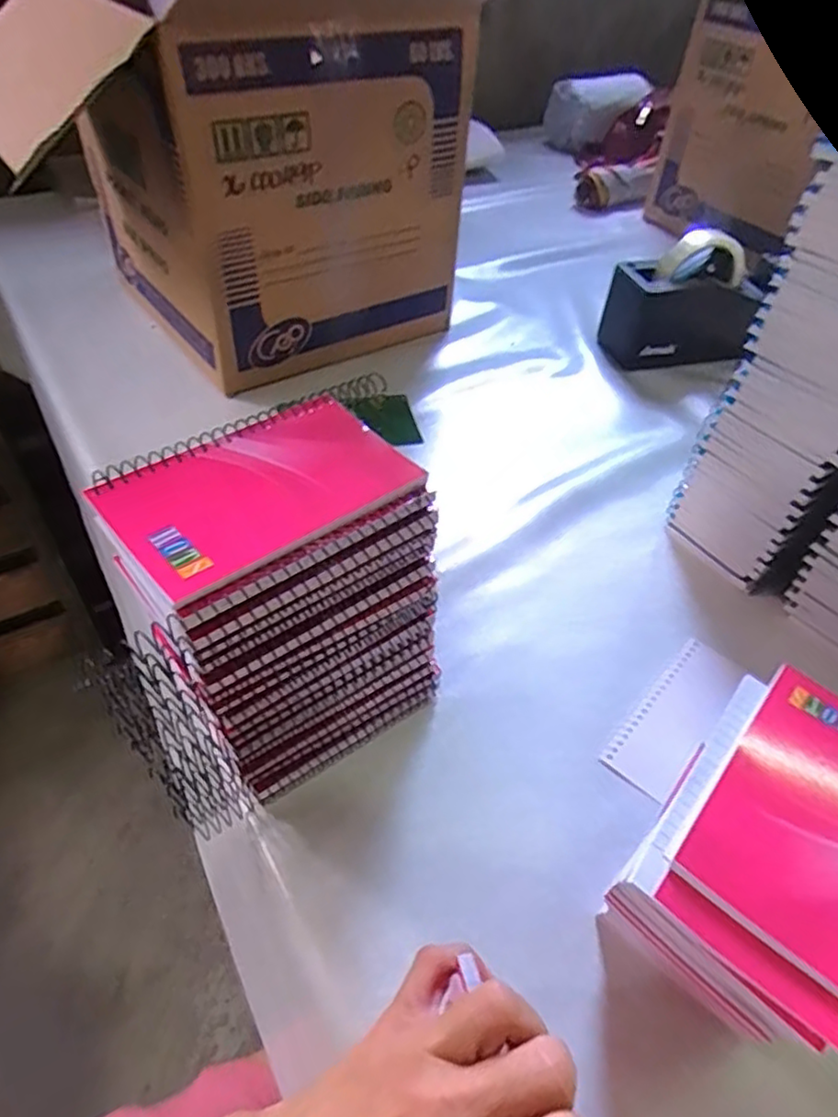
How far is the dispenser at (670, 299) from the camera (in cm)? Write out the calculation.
Opposite edges: (606, 298), (762, 298)
Real size ≈ 16.8 cm
Size in the image = 762 − 606 = 156 px
Focal length ≈ 660 px
Distance from the camera = focal length × real size / size in the image = 660 × 16.8 / 156 = 71.1 cm
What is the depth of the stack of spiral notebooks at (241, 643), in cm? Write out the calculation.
Opposite edges: (215, 431), (336, 761)
Real size ≈ 18.8 cm
Size in the image = √((336 − 215)² + (761 − 431)²) = 351 px
Distance from the camera = focal length × real size / size in the image = 660 × 18.8 / 351 = 35.4 cm
